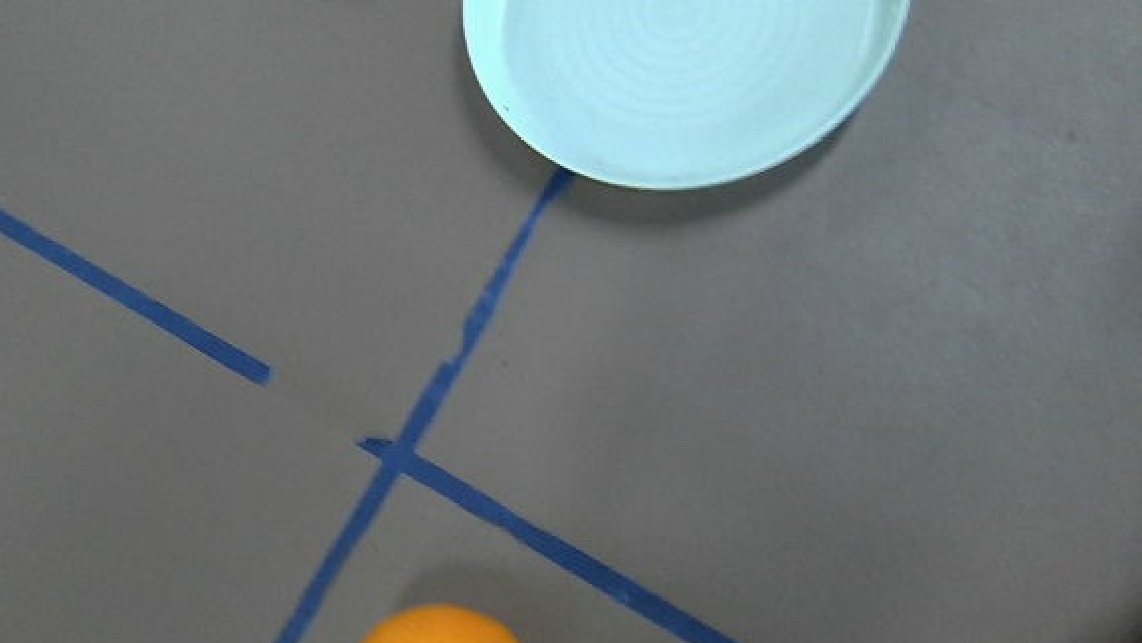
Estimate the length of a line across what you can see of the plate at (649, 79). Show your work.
True span ≈ 16.4 cm
Edge pixels: (478, 79), (876, 79)
Span in the image = 876 − 478 = 398 px
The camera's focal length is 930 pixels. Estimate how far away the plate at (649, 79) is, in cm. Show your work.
Distance from the camera = focal length × true span ÷ span in the image = 930 × 16.4 ÷ 398 = 38.3 cm
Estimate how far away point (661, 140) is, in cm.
39.4
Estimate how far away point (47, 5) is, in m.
0.484
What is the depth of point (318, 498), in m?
0.404
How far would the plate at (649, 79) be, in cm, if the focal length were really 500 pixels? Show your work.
Distance from the camera = focal length × true span ÷ span in the image = 500 × 16.4 ÷ 398 = 20.6 cm
